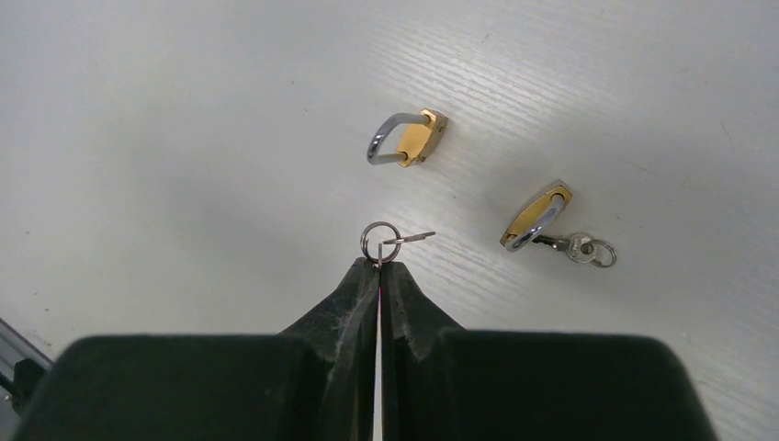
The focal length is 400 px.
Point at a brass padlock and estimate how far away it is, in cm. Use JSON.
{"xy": [536, 215], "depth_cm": 17.4}
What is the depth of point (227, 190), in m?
0.272
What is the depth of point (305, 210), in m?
0.252
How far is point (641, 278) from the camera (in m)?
0.190
